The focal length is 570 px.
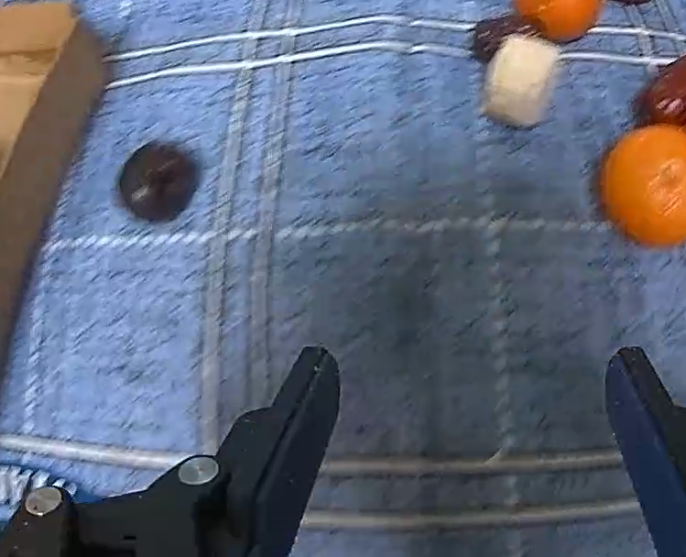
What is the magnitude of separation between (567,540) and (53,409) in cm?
16.0

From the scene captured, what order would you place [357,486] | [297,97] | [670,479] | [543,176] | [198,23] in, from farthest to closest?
[198,23] → [297,97] → [543,176] → [357,486] → [670,479]

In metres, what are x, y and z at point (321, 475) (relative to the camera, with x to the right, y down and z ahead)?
(-0.008, 0.054, 0.148)

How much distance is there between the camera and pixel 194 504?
7.7 cm

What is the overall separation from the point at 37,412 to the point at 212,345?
2.79 inches

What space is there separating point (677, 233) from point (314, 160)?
0.378ft

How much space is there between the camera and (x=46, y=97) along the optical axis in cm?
17.2

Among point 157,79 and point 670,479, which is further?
point 157,79

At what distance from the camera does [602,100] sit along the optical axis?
0.17 m

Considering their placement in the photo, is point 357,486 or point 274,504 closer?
point 274,504

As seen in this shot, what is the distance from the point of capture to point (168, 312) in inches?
6.75

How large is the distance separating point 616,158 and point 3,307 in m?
0.20

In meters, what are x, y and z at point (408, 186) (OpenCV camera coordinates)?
(0.020, -0.029, 0.173)

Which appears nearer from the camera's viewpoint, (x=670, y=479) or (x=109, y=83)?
(x=670, y=479)

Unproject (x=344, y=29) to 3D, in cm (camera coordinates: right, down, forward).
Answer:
(-0.2, -9.4, 20.0)

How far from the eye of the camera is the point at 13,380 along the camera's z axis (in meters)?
0.17

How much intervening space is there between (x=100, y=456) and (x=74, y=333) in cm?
4.1

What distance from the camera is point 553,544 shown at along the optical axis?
131mm

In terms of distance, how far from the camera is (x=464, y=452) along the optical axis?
0.14 metres

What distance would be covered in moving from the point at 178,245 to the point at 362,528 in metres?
0.10

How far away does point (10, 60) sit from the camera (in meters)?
0.21

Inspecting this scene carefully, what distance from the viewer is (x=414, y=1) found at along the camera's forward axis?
201 millimetres

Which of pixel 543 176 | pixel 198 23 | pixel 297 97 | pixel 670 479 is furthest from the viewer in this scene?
pixel 198 23
